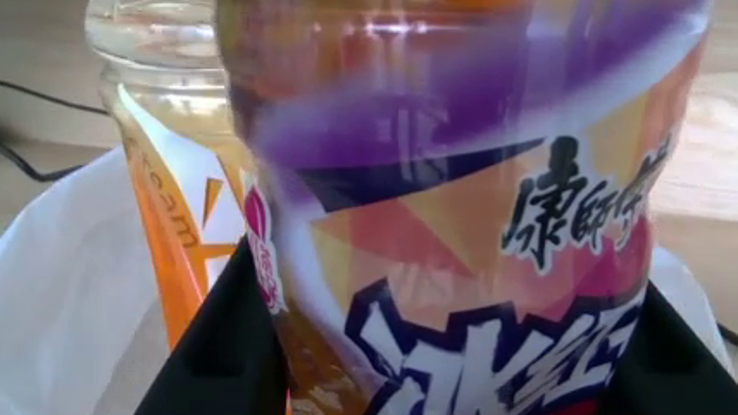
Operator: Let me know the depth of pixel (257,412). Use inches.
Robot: 3.0 inches
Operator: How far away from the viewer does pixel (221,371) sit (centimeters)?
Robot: 8.3 centimeters
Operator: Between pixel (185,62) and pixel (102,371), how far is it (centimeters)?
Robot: 13.7 centimeters
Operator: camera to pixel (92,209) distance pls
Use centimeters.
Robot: 18.0 centimeters
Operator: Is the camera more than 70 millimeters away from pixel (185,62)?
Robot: yep
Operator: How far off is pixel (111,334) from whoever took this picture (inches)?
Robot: 7.9 inches
